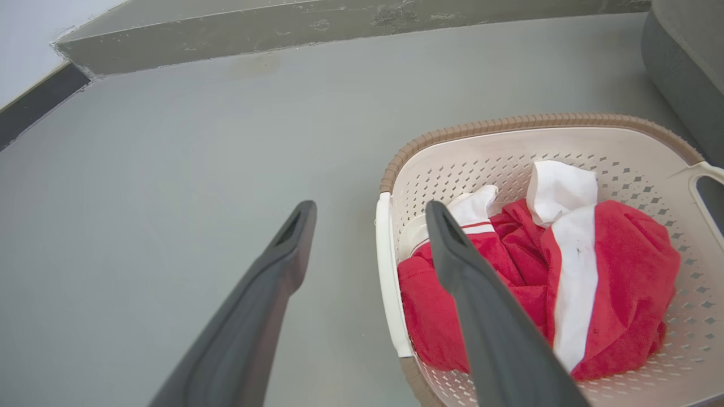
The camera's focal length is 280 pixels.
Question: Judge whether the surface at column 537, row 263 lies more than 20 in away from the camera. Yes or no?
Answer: no

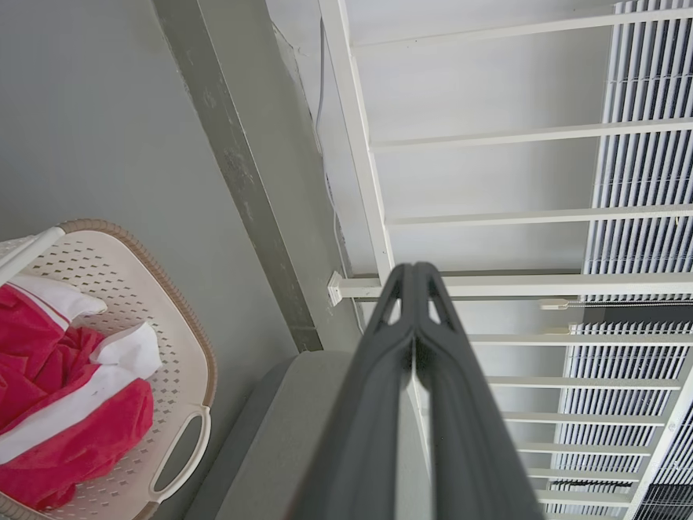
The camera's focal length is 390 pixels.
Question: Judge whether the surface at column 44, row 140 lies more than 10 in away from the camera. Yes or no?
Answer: yes

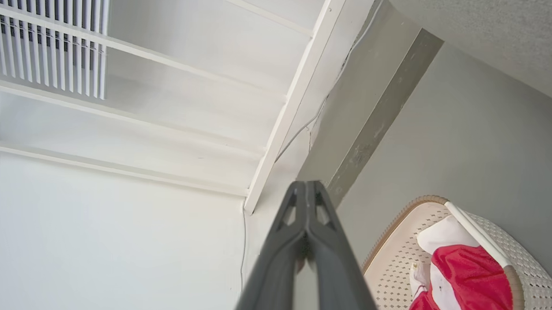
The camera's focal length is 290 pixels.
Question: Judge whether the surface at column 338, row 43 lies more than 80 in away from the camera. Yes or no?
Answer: no

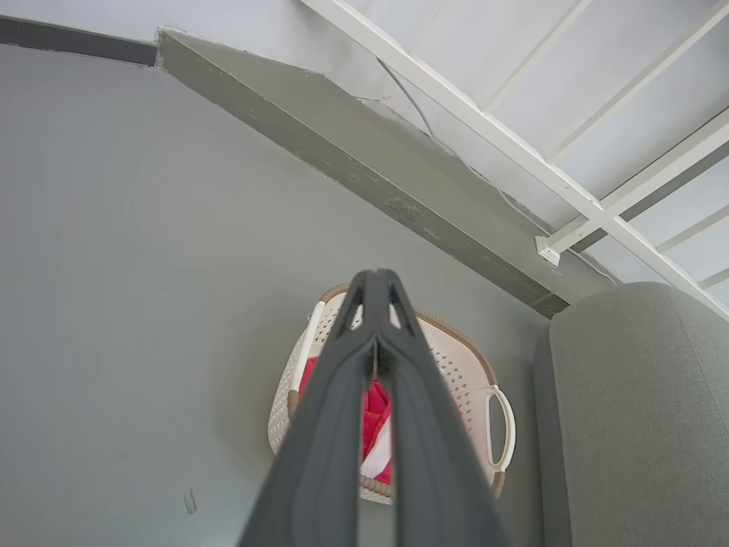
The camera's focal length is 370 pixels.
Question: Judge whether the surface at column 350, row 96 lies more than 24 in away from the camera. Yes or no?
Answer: yes

